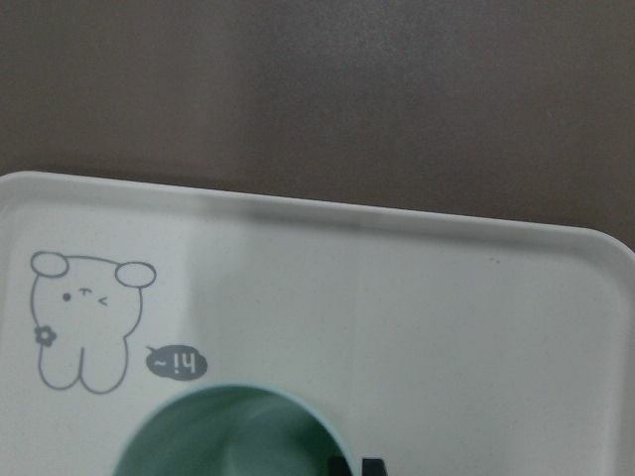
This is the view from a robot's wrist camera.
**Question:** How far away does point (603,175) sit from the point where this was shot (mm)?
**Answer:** 209 mm

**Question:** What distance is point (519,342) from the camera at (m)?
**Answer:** 0.205 m

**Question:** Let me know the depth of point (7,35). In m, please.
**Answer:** 0.223 m

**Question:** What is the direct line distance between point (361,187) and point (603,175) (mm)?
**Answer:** 111 mm

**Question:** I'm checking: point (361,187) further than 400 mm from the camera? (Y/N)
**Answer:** N

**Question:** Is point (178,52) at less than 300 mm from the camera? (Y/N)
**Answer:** Y

